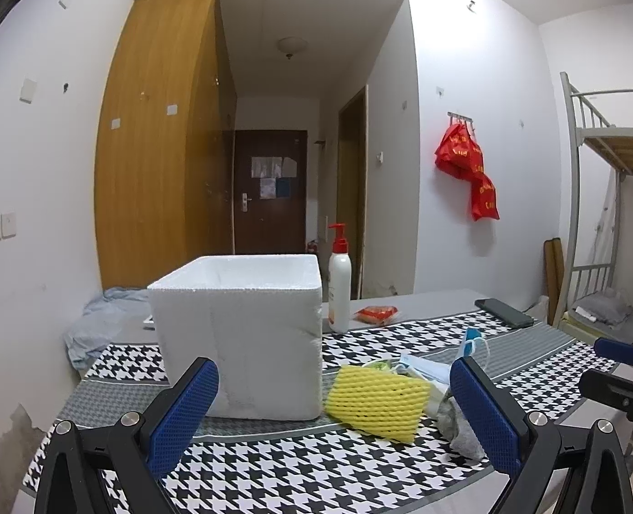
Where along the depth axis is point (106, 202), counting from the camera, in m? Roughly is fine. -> That's 1.23 m.
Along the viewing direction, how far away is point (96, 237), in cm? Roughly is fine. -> Depth: 125 cm.
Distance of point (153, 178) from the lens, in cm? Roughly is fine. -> It's roughly 127 cm from the lens.
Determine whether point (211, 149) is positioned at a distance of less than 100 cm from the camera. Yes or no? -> No
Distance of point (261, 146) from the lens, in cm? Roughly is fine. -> 372 cm from the camera.
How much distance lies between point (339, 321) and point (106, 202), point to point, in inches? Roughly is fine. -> Around 59 in, point to point.
